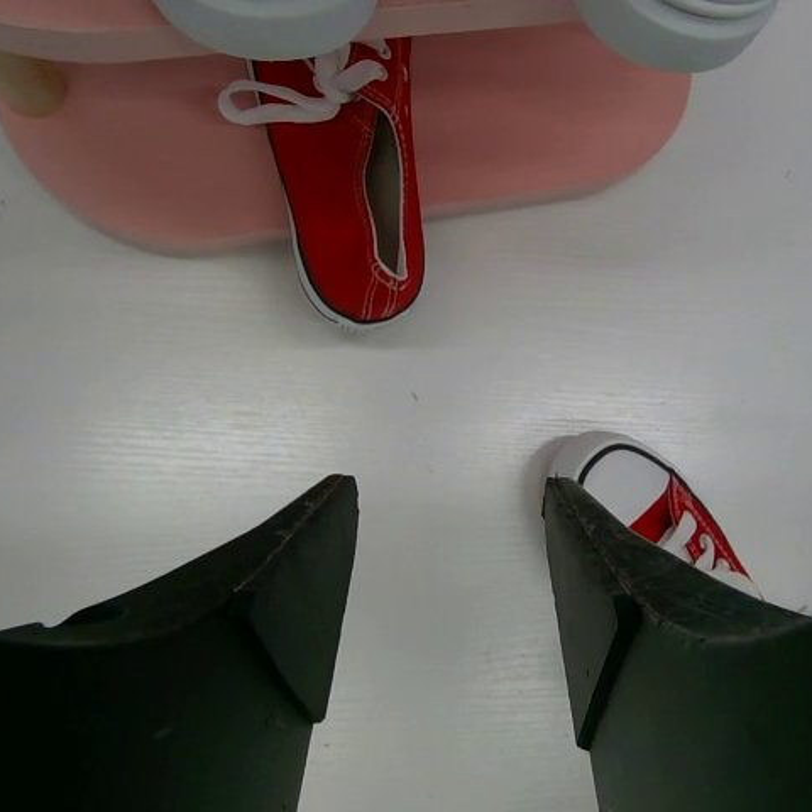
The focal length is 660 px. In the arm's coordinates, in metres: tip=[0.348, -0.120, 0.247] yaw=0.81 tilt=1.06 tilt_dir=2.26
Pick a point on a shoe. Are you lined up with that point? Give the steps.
Shoe: pixel (636, 486)
Where the gripper would land if it went straight down: (375, 507)
Gap right in the picture ≈ 0.138 m
Gap up in the picture ≈ 0.011 m
Picture right, in the arm's axes = (cos(yaw), sin(yaw)) = (cos(0.81), sin(0.81)) = (0.689, 0.724)
Picture up, in the arm's axes = (-sin(yaw), cos(yaw)) = (-0.724, 0.689)
Move = gap right × picture right + gap up × picture up = 0.138 × (0.689, 0.724) + 0.011 × (-0.724, 0.689) = (0.087, 0.107) m
Goal = tip + move = (0.348, -0.120) + (0.087, 0.107) = (0.435, -0.013) m
Distance to move = √(0.087² + 0.107²) = 0.138 m
Lined up (within 0.02 m)? 0.138 ≥ 0.02, so no
